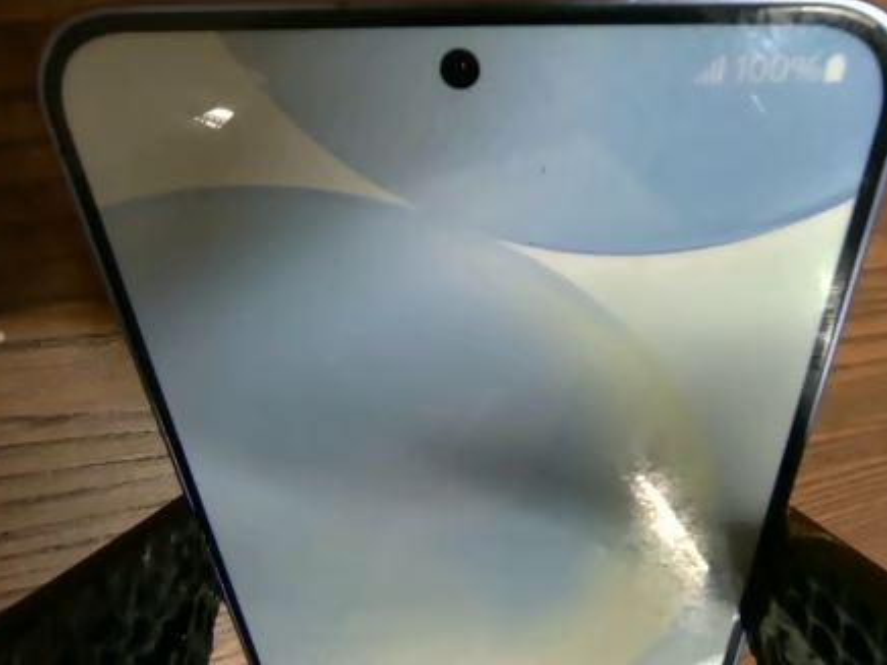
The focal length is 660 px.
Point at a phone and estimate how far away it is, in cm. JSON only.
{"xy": [481, 224], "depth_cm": 6.9}
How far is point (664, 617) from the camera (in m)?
0.10
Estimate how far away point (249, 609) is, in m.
0.09
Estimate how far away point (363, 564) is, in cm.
9.1
